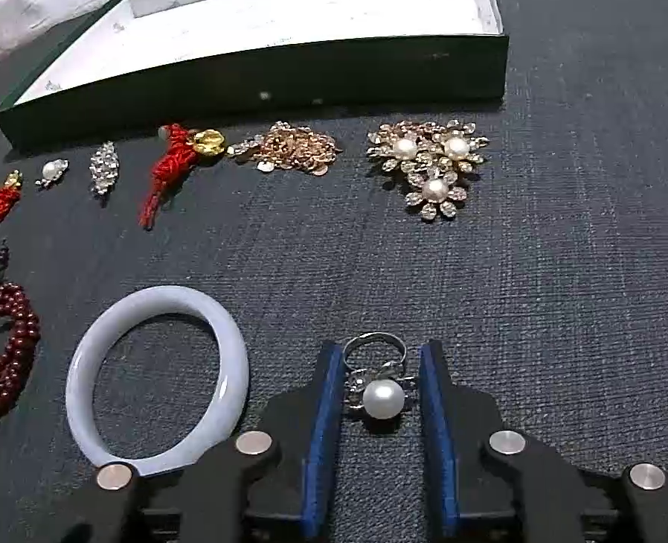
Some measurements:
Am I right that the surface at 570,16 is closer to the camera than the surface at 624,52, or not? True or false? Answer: false
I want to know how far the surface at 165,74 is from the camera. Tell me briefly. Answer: Depth: 207 mm.
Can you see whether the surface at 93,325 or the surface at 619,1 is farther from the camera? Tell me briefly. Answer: Farther: the surface at 619,1
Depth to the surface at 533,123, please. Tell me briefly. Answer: It's about 186 mm away.
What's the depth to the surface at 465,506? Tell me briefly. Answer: I'd say 66 mm.
